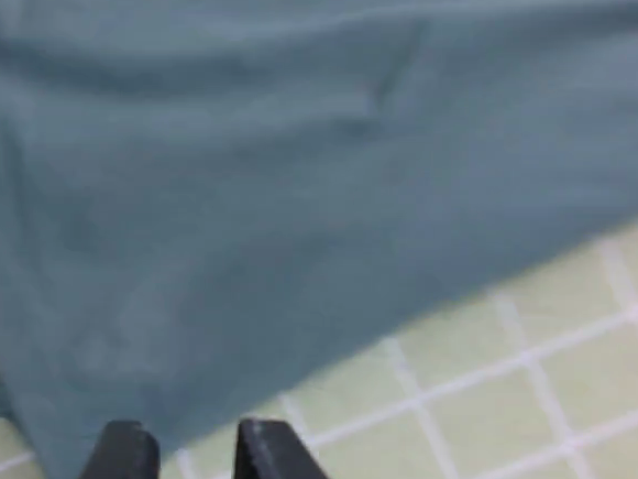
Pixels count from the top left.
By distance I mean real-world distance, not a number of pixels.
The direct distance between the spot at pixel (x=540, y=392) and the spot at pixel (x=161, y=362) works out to 0.15 metres.
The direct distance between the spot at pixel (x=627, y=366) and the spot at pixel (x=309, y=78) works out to 0.17 metres.
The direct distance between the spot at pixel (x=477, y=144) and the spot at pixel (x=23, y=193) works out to 0.19 metres.
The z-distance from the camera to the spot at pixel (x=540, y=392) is 0.40 metres.
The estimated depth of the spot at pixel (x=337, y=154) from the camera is 0.41 metres.
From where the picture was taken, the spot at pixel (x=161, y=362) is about 0.39 metres away.
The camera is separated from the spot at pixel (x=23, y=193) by 0.41 metres.
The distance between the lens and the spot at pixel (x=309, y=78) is 0.42 metres.
